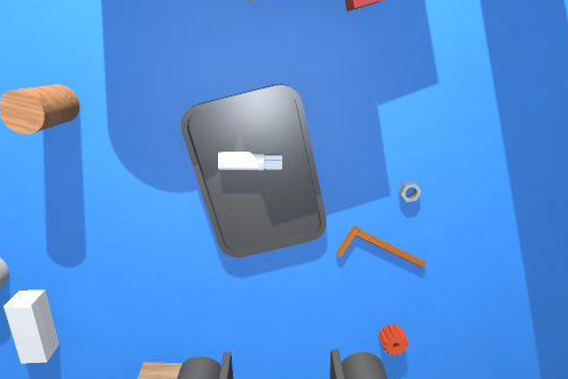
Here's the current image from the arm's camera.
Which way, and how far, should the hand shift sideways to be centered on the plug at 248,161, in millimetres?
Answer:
Left 23 millimetres
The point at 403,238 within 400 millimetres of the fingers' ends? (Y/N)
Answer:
Y
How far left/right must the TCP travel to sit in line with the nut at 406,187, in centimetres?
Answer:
Right 11.6 centimetres
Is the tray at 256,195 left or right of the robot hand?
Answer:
Left
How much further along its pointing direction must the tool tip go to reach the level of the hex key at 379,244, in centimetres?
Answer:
26.2 centimetres
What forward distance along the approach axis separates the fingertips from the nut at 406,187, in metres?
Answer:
0.261 metres
